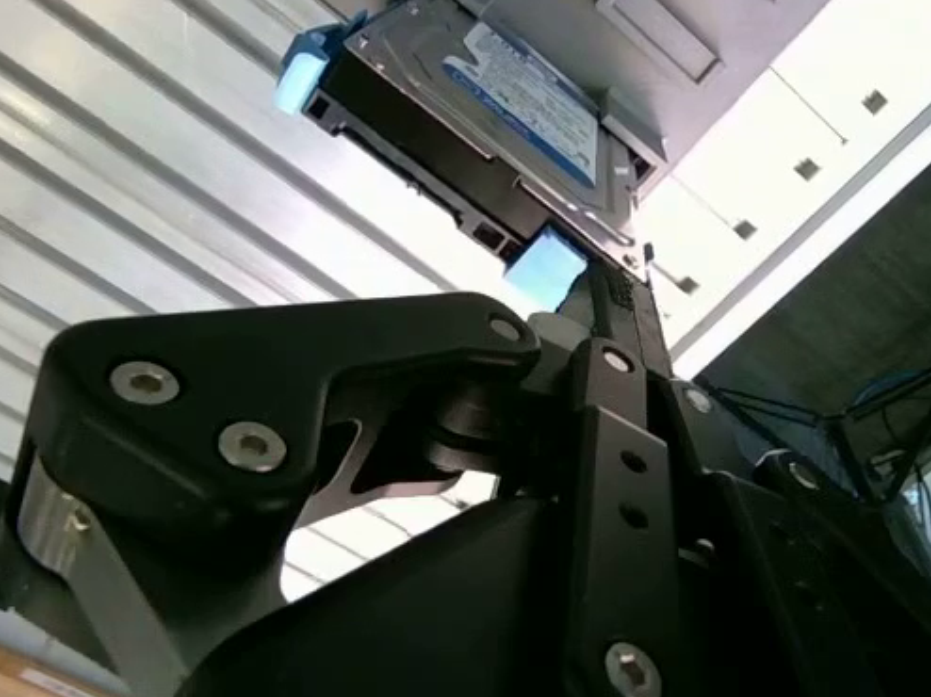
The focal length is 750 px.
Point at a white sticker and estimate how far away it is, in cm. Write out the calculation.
Pixel: (506, 78)
Endpoints: (466, 45), (596, 151)
Size in the image = √((596 - 466)² + (151 - 45)²) = 168 px
Actual size ≈ 5.6 cm
Distance = focal length × actual size / size in the image = 750 × 5.6 / 168 = 25.0 cm
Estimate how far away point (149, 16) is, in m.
0.323
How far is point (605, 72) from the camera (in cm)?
31.8
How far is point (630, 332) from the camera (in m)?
0.147
